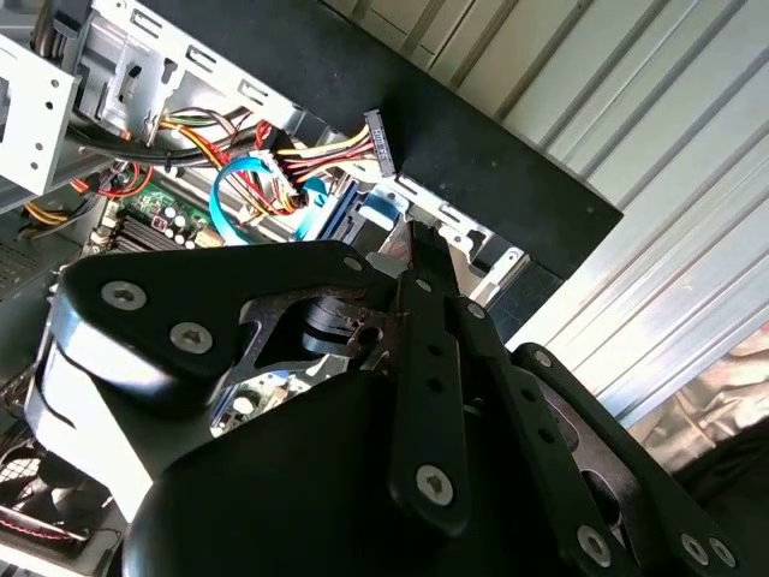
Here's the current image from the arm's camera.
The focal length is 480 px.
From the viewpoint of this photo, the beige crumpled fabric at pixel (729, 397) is 664 mm away.
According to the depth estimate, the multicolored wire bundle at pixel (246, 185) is 295 mm from the camera.
